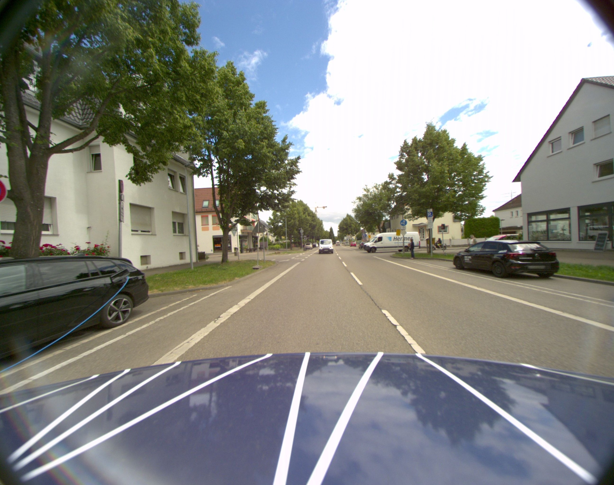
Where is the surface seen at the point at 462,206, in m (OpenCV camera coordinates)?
(12.32, -3.06, 17.25)

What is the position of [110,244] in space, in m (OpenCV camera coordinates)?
(-10.17, 0.00, 11.07)

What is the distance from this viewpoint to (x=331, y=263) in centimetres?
1678

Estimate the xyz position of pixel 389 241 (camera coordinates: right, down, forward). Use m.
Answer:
(10.71, -0.40, 28.29)

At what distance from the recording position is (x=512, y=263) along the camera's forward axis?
302 inches

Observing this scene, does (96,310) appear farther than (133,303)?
No

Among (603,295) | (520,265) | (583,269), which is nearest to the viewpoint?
(603,295)

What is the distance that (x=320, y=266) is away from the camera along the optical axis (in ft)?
49.5

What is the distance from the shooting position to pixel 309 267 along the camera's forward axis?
14595 mm

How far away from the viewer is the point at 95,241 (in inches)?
439

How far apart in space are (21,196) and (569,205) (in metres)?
27.4

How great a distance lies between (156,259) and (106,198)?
13.9 ft

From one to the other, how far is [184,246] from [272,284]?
10.8m

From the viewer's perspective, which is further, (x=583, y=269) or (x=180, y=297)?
(x=583, y=269)

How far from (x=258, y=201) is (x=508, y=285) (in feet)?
46.8

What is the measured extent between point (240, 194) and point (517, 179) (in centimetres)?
2470

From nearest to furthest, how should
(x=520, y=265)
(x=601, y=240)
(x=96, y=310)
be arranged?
(x=96, y=310) < (x=520, y=265) < (x=601, y=240)

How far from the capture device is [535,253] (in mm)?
7580

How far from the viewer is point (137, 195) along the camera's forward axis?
12.3 m

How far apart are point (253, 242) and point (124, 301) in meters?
38.1

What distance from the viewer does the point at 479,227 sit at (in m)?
34.3

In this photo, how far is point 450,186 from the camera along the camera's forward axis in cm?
1762

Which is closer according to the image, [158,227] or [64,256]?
[64,256]
